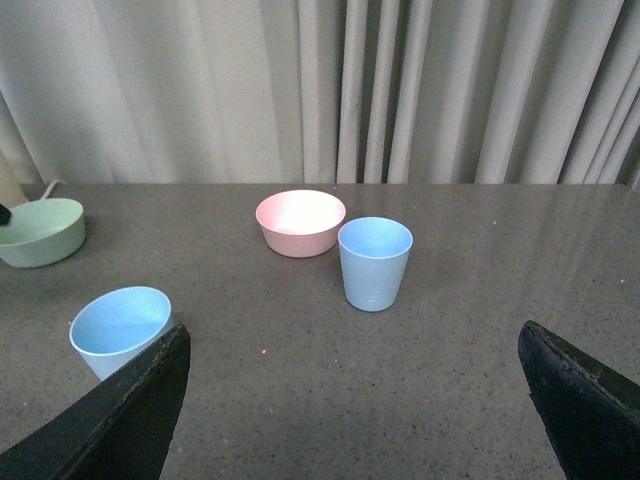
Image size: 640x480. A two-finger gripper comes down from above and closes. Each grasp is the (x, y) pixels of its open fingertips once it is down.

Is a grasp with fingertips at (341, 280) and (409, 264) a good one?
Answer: Yes

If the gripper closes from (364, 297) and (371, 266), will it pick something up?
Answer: Yes

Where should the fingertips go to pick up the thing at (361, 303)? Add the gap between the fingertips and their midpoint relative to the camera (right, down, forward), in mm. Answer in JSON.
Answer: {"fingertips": [[329, 268], [416, 278]], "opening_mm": 90, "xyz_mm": [54, 30, 412]}

